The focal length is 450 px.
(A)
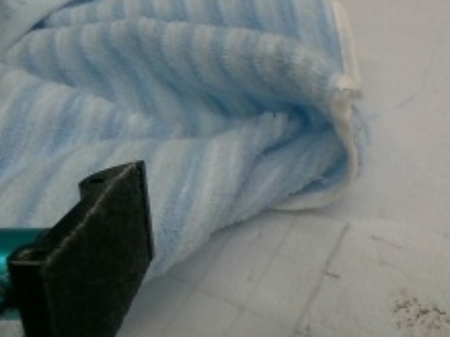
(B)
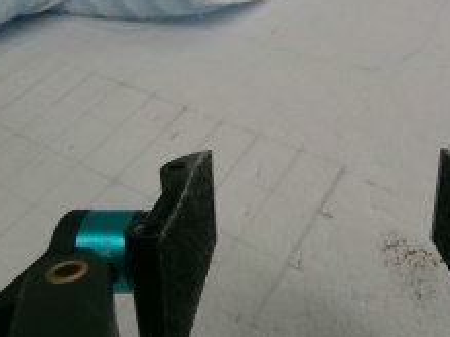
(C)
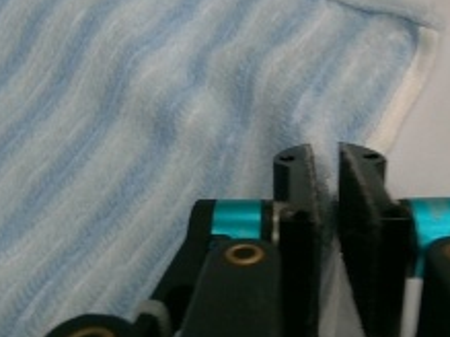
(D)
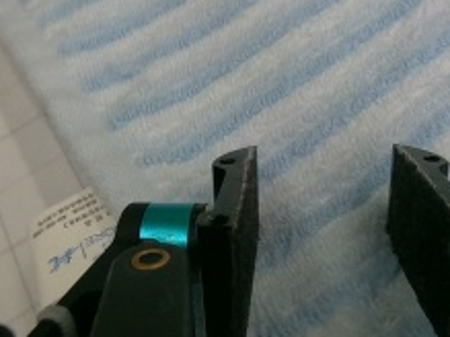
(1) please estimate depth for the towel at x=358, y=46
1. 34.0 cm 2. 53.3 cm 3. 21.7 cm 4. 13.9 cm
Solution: 4
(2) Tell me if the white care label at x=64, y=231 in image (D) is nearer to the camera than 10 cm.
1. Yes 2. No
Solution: 2
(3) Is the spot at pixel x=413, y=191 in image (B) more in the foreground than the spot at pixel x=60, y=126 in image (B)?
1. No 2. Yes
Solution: 2
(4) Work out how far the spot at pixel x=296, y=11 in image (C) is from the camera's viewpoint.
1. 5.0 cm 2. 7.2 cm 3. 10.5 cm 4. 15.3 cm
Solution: 4
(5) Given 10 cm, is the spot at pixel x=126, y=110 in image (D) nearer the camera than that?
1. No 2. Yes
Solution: 1
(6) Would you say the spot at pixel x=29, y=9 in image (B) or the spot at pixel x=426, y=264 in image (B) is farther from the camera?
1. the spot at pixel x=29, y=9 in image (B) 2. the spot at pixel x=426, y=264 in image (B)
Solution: 1
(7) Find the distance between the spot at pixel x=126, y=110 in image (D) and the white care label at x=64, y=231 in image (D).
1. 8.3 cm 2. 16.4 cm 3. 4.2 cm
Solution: 3
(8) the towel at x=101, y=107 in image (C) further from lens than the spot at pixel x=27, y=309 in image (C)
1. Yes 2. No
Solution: 1
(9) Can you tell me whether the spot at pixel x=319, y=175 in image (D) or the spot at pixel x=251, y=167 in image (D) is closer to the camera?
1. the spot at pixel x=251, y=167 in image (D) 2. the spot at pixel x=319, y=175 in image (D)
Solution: 1
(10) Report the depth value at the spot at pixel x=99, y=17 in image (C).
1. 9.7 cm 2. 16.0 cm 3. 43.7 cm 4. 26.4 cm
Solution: 2
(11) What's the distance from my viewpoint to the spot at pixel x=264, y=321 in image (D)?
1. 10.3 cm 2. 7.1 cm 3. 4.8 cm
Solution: 1
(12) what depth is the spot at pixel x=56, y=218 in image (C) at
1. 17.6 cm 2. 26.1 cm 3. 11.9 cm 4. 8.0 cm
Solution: 3
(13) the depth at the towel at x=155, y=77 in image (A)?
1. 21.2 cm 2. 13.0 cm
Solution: 1
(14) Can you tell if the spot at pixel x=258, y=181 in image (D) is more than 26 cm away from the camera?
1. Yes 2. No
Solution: 2
